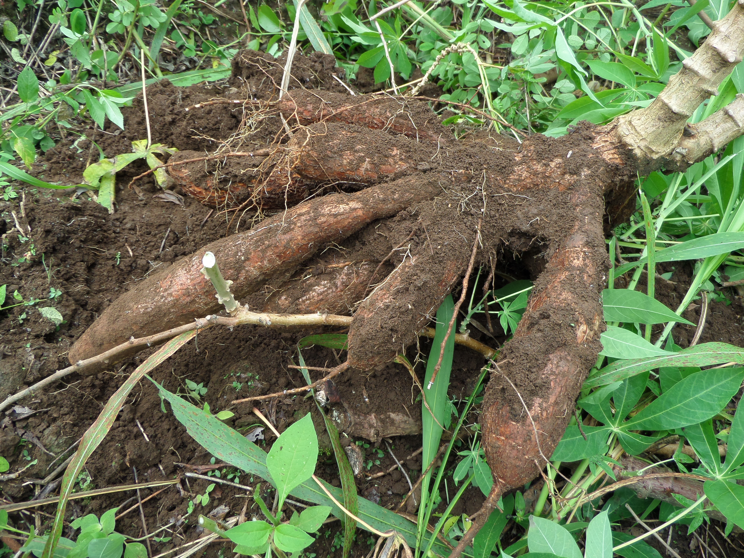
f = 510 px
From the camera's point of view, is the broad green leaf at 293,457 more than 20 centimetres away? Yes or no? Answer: Yes.
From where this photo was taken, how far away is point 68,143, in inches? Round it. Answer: 21 inches.
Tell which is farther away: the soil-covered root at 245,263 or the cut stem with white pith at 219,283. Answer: The soil-covered root.
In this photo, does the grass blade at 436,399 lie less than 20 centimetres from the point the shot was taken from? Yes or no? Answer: No.
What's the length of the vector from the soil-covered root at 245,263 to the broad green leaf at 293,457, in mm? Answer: 165 millimetres.
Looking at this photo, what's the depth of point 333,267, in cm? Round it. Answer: 44 centimetres.
